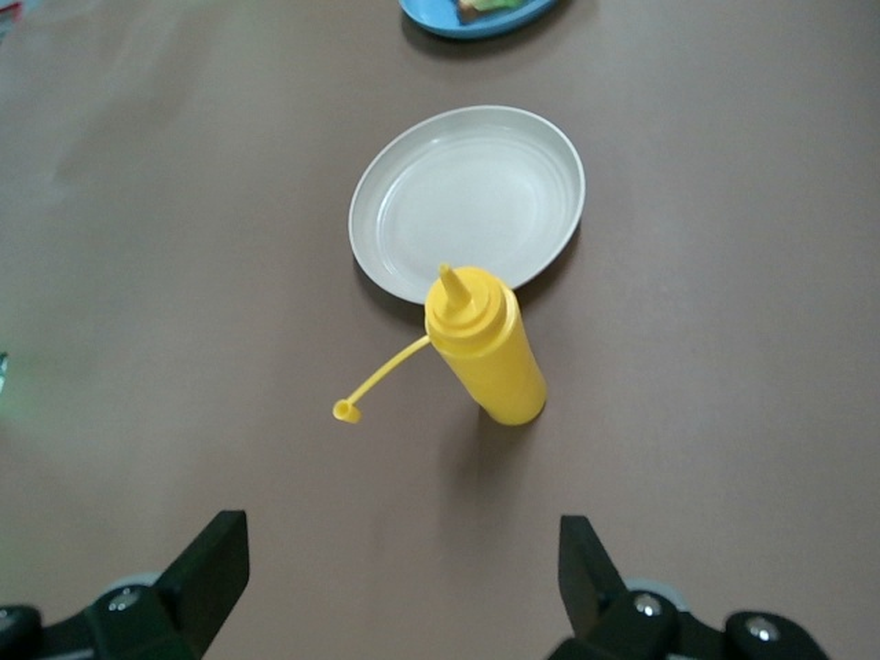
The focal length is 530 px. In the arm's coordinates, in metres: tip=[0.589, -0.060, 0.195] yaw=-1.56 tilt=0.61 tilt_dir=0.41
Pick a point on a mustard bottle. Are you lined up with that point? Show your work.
Mustard bottle: at (475, 326)
Where the gripper would land if it went straight down: (509, 553)
Error right in the picture: about 0.013 m (measured parallel to the ground, though from here the point appears left of the landing spot)
Error up in the picture: about 0.092 m
Picture right, in the arm's axes = (cos(yaw), sin(yaw)) = (cos(-1.56), sin(-1.56)) = (0.011, -1.000)
Picture up, in the arm's axes = (-sin(yaw), cos(yaw)) = (1.000, 0.011)
Move = error right * picture right + error up * picture up = 0.013 * (0.011, -1.000) + 0.092 * (1.000, 0.011) = (0.092, -0.012) m
New position = tip + move = (0.589, -0.060) + (0.092, -0.012) = (0.681, -0.072) m
Distance to move = sqrt(0.092^2 + (-0.012)^2) = 0.093 m
Lined up (within 0.02 m)? 0.093 >= 0.02, so no
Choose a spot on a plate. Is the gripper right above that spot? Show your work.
Plate: at (481, 186)
Where the gripper would land if it went straight down: (509, 553)
Error right in the picture: about -0.002 m
Error up in the picture: about 0.291 m
Picture right, in the arm's axes = (cos(yaw), sin(yaw)) = (cos(-1.56), sin(-1.56)) = (0.011, -1.000)
Picture up, in the arm's axes = (-sin(yaw), cos(yaw)) = (1.000, 0.011)
Move = error right * picture right + error up * picture up = -0.002 * (0.011, -1.000) + 0.291 * (1.000, 0.011) = (0.291, 0.005) m
New position = tip + move = (0.589, -0.060) + (0.291, 0.005) = (0.880, -0.055) m
Distance to move = sqrt(0.291^2 + 0.005^2) = 0.291 m
Lined up (within 0.02 m)? 0.291 >= 0.02, so no
